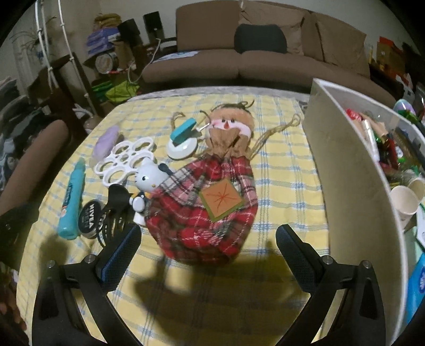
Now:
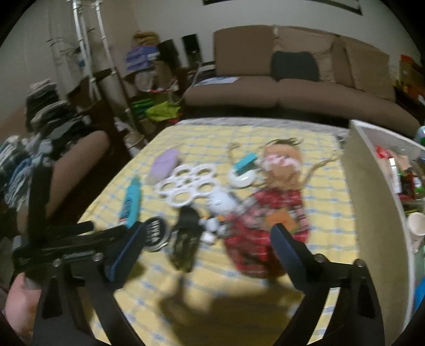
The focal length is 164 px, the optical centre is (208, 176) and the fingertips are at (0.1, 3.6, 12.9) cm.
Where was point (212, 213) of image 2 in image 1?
[140, 190]
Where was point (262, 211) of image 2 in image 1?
[197, 184]
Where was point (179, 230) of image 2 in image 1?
[108, 212]
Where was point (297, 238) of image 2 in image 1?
[243, 216]
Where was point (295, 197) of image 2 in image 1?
[239, 165]
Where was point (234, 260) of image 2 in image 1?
[159, 243]
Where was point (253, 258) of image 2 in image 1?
[181, 241]
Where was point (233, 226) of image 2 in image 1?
[153, 203]
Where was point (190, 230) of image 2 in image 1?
[117, 211]
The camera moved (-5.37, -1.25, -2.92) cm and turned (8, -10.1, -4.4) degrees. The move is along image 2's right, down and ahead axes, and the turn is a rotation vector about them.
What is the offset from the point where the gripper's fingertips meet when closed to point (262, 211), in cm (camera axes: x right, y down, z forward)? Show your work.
In image 1: (197, 184)
Lens distortion: too large to triangulate
Depth ~ 20.7 cm
Right of the camera ~ 7.1 cm
Down from the camera ~ 4.6 cm
From the fingertips = (right, down, depth) - fingertips = (7.1, 4.6, 20.7) - (0.1, 3.6, 12.9) = (7.0, 1.0, 7.8) cm
Between the fingers? no
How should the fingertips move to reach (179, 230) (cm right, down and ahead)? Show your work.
In image 1: (108, 212)
Lens distortion: too large to triangulate
Depth ~ 20.4 cm
Right of the camera ~ -3.8 cm
Down from the camera ~ 6.9 cm
From the fingertips = (right, down, depth) - fingertips = (-3.8, 6.9, 20.4) - (0.1, 3.6, 12.9) = (-3.9, 3.3, 7.5) cm
Between the fingers? no
